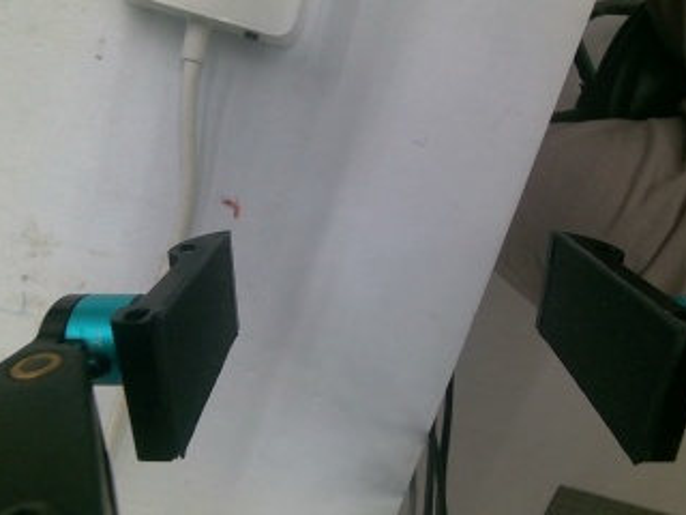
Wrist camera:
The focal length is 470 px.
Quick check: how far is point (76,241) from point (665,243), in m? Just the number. 0.41
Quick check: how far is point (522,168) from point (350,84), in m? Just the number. 0.10
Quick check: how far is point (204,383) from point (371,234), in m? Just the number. 0.17
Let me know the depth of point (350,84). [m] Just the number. 0.23
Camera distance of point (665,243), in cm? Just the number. 36
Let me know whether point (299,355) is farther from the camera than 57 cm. no
